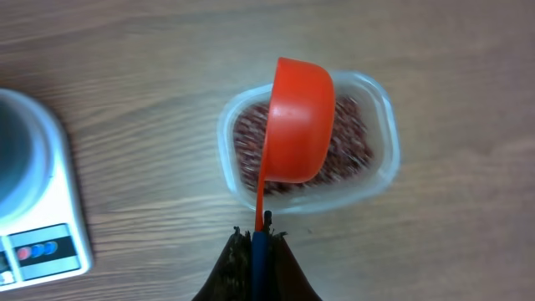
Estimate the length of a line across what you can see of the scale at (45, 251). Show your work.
Actual size ≈ 19.3 cm
Edges: (46, 109), (46, 282)
Size in pixels = 282 - 109 = 173 px
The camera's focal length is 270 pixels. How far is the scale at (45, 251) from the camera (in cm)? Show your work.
Depth = focal length * actual size / size in pixels = 270 * 19.3 / 173 = 30.1 cm
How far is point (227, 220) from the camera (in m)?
0.315
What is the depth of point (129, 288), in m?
0.315
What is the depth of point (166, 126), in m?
0.315
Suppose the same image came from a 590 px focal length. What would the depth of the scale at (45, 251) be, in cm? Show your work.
Depth = focal length * actual size / size in pixels = 590 * 19.3 / 173 = 65.8 cm
